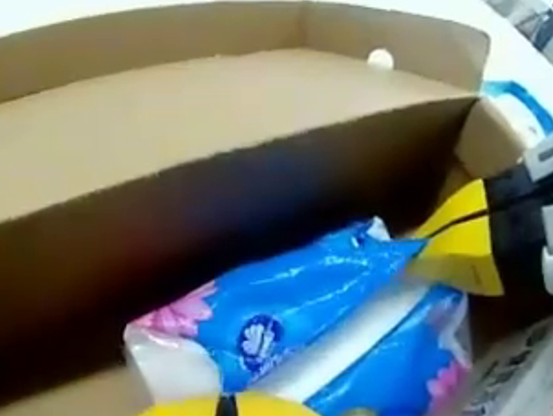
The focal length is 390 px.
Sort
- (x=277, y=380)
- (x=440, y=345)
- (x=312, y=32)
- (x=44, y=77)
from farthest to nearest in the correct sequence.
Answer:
(x=312, y=32) → (x=44, y=77) → (x=440, y=345) → (x=277, y=380)

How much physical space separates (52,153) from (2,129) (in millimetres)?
55

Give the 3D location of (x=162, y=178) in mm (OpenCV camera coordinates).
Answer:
(-31, -8, 103)

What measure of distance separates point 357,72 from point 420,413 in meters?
0.177

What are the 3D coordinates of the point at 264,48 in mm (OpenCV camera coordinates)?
(-7, -117, 268)

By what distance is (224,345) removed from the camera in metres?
0.119

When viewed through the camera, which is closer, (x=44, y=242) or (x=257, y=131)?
(x=44, y=242)

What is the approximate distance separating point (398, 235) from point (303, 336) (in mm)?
120

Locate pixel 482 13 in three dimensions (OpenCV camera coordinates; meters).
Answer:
(0.415, -0.377, 0.612)

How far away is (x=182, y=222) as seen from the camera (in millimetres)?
124

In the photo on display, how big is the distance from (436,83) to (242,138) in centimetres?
14.0

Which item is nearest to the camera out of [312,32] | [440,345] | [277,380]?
[277,380]

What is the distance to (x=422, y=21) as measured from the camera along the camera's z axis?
0.208 m

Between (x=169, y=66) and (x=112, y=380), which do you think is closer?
(x=112, y=380)

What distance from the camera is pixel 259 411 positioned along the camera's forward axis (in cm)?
8.9

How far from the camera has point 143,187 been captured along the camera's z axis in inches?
3.99

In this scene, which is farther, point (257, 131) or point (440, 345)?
point (440, 345)

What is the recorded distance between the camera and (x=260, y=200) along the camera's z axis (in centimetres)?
14.1

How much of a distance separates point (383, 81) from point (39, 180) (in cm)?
16.7

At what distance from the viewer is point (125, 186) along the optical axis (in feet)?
0.315

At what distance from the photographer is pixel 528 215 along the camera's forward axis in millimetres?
123

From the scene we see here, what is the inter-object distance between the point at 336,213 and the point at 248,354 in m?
0.093

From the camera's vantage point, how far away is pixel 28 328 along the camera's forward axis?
11.7 centimetres
